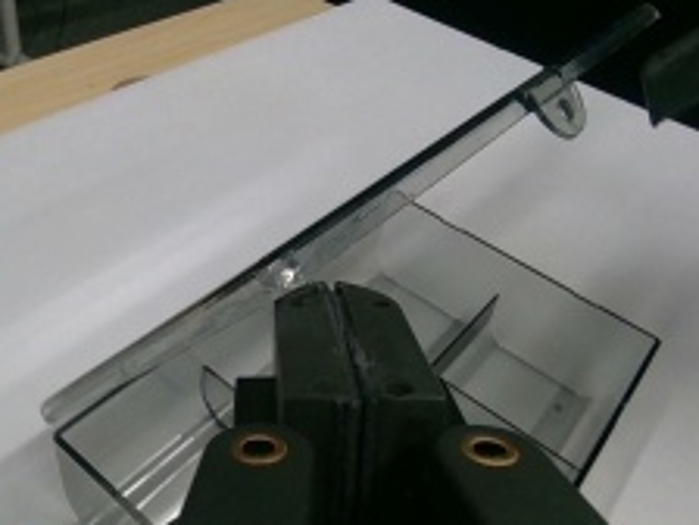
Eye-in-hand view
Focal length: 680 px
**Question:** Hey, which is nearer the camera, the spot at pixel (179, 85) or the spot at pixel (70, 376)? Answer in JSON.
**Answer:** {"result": "spot at pixel (70, 376)"}

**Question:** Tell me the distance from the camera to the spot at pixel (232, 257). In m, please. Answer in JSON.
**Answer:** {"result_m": 0.321}

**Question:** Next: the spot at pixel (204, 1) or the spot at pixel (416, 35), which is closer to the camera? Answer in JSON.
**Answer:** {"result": "spot at pixel (416, 35)"}

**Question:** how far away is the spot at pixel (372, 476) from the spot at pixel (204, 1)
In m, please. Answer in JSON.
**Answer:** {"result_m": 2.438}

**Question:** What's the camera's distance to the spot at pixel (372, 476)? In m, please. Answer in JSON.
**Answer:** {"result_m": 0.077}

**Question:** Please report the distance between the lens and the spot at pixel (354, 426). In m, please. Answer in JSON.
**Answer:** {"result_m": 0.076}

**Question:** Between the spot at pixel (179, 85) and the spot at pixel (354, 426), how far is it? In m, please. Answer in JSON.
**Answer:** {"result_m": 0.397}

